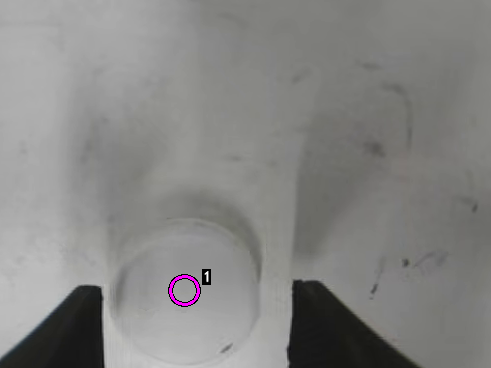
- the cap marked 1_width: 3.9 centimeters
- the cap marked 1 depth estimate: 12.8 centimeters
